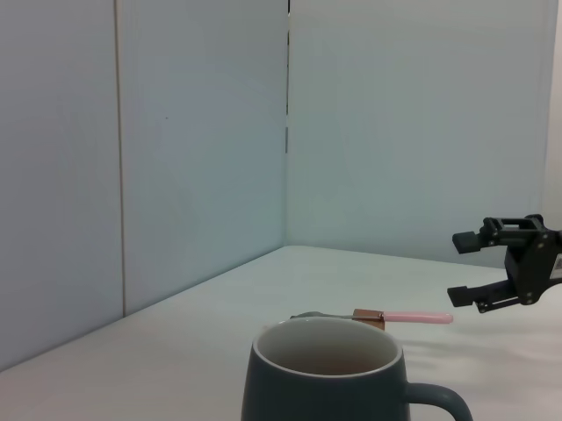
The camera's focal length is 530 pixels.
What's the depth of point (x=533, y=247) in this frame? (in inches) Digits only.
18.5
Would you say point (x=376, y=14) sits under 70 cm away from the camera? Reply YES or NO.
NO
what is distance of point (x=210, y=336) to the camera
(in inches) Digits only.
20.7
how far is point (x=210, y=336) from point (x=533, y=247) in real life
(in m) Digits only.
0.308
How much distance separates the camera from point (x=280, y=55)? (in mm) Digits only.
868
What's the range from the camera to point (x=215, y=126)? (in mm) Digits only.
704
